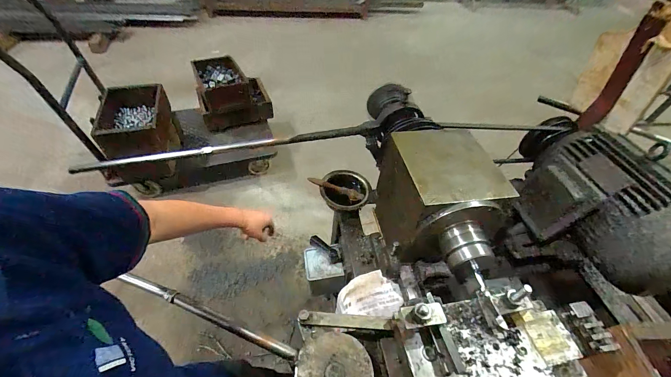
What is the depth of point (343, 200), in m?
0.745
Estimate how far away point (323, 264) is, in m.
0.714
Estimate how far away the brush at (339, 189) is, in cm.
75.4
